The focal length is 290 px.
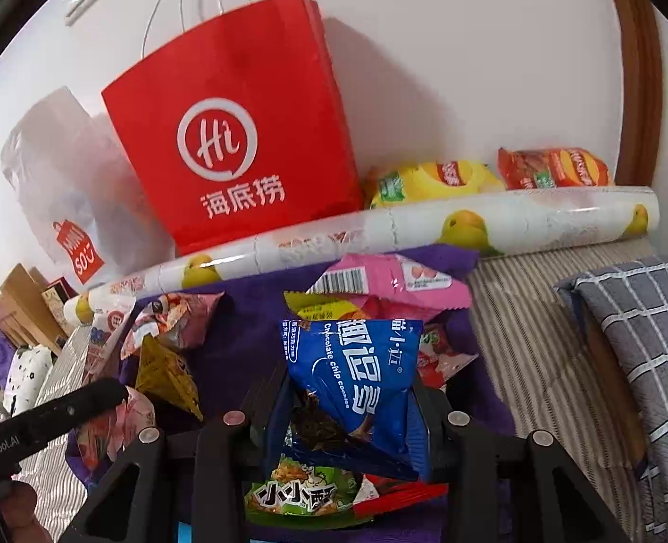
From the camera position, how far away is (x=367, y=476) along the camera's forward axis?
112 mm

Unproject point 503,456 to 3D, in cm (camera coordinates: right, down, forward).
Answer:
(4.6, 5.0, 5.8)

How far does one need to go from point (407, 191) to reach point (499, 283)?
132mm

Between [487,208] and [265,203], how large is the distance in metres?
0.207

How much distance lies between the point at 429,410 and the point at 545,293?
0.668ft

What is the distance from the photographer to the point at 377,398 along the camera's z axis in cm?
8.9

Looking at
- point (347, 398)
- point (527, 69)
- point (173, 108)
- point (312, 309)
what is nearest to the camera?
point (347, 398)

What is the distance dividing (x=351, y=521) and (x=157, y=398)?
162 mm

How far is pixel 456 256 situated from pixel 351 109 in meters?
0.230

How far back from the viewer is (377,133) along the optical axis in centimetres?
33.7

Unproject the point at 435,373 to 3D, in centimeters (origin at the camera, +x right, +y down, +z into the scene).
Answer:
(5.7, 5.7, 15.0)

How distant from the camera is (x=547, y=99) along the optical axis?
26.6 centimetres

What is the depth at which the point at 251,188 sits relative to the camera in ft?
0.883

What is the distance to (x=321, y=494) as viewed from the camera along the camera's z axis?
0.362 ft

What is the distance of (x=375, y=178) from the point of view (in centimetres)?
32.4

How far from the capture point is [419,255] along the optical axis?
22.3cm

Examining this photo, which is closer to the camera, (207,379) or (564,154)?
(207,379)

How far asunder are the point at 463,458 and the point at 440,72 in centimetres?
37.6

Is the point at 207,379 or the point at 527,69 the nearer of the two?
the point at 207,379

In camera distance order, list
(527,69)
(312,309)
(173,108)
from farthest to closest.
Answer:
(527,69)
(173,108)
(312,309)

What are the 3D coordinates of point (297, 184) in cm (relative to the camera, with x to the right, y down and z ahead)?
(-3.5, -8.2, 26.4)

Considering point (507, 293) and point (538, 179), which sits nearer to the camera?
point (507, 293)

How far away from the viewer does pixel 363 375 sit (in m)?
0.090
